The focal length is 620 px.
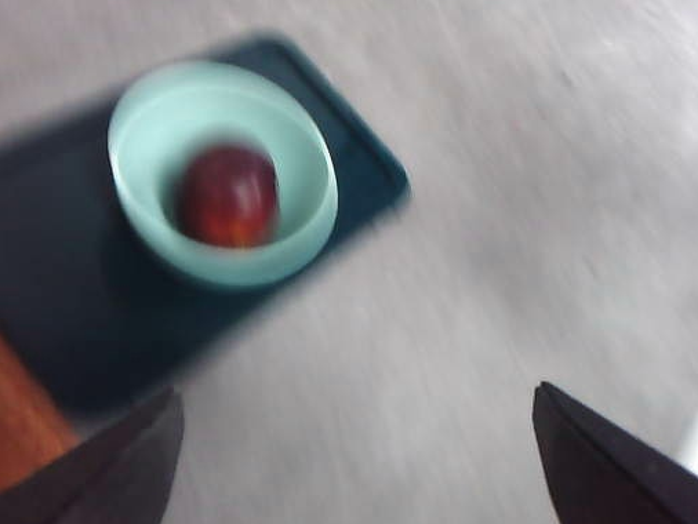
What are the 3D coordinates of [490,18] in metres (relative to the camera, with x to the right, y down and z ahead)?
(0.133, -0.230, 0.587)

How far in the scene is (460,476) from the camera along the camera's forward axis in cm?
38.2

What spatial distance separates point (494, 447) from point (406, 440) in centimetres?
6.1

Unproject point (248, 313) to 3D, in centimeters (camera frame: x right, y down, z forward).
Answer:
(-6.0, 3.1, 37.5)

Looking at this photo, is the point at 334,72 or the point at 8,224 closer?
the point at 8,224

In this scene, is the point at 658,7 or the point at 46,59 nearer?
the point at 46,59

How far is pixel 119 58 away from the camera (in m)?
0.423

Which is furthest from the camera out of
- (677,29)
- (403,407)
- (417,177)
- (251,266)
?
(677,29)

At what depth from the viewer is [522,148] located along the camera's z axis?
527mm

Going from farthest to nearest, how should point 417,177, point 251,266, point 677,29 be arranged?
point 677,29 > point 417,177 > point 251,266

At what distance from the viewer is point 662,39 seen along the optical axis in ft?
2.231

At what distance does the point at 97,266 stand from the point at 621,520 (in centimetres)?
32.2

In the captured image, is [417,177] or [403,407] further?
[417,177]

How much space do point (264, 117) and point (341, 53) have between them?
138 mm

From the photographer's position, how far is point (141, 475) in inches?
4.07

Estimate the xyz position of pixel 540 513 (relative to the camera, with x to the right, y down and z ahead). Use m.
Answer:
(0.118, 0.156, 0.390)

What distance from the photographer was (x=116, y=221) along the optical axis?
0.370 meters

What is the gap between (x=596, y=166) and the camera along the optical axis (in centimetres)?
55.1

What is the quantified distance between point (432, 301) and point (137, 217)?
0.205 metres

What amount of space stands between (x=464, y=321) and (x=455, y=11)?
30.7cm

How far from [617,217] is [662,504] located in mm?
496

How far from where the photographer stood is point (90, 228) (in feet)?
1.189

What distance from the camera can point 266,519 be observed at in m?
0.334
